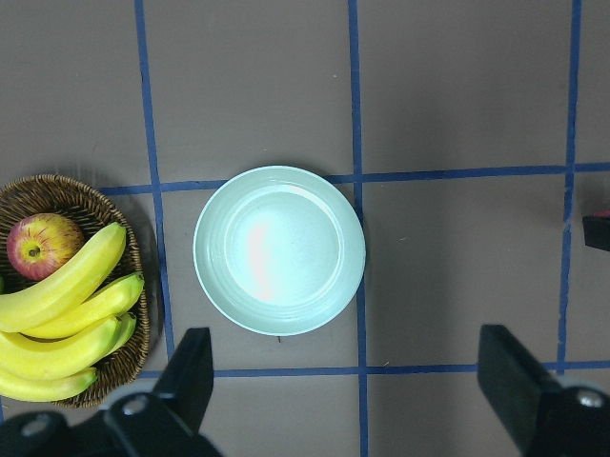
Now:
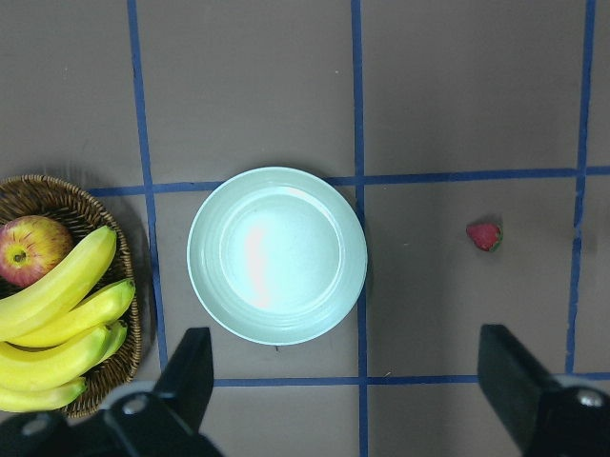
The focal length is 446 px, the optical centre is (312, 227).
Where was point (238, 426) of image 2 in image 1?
[243, 415]
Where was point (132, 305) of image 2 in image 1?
[141, 297]
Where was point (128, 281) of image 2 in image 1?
[137, 274]
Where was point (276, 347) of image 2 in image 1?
[279, 338]
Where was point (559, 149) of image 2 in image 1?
[548, 146]
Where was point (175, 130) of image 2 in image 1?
[182, 131]
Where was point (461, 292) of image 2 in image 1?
[456, 285]
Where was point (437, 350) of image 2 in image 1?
[434, 341]
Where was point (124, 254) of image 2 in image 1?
[133, 249]
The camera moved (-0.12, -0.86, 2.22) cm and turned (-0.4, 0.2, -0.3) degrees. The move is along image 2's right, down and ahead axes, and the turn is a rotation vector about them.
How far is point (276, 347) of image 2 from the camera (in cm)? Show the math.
In image 1: (279, 338)
Lens distortion: small
Without the rotation = (279, 338) rotated by (0.4, -0.2, 0.3) degrees = (277, 335)
Shift in y = 335 - 347 = -12 px
Pixels from centre = 335 - 227 = 108 px
Depth = (focal length · move down - pixels from centre · move ahead) / shift = (446 · (-0.86) - 108 · 2.22) / (-12) = (-383.56 - 239.76) / (-12) = -623.32 / (-12) = 51.9 cm
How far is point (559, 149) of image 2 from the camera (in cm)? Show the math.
In image 1: (548, 146)
Lens distortion: small
Without the rotation = (548, 146) rotated by (0.4, -0.2, 0.3) degrees = (547, 144)
Shift in x = 547 - 559 = -12 px
Pixels from centre = 547 - 312 = 235 px
Depth = (focal length · move right - pixels from centre · move ahead) / shift = (446 · (-0.12) - 235 · 2.22) / (-12) = (-53.52 - 521.7) / (-12) = -575.22 / (-12) = 47.9 cm
